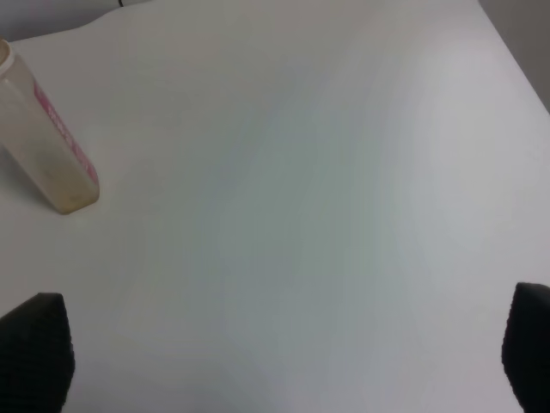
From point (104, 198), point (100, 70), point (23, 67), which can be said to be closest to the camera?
point (23, 67)

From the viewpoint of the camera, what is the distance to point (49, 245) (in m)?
0.416

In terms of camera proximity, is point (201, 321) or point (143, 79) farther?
point (143, 79)

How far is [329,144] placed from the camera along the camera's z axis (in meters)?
0.455

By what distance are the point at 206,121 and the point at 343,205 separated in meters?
0.160

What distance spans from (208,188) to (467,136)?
8.75 inches

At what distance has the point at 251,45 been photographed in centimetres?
55.4

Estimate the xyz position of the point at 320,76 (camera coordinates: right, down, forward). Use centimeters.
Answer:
(4.3, -12.8, 51.3)

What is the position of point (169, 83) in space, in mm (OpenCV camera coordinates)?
(-108, -124, 528)

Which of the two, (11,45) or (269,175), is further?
(11,45)

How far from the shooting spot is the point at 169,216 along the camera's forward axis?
423 millimetres

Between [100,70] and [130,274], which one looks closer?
[130,274]

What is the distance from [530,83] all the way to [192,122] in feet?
1.018

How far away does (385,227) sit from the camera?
39.7cm

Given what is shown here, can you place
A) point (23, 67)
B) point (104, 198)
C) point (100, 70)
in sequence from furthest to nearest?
point (100, 70) > point (104, 198) > point (23, 67)

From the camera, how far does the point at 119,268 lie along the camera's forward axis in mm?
397

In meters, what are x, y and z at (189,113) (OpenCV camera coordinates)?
(-0.083, -0.089, 0.498)

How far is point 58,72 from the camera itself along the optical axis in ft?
1.825

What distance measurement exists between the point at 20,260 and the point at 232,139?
198mm

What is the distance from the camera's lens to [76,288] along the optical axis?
1.277 feet

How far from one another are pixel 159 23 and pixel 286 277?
366 mm

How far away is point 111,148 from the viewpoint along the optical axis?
47.8cm

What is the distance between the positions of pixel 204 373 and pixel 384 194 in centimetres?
19.3
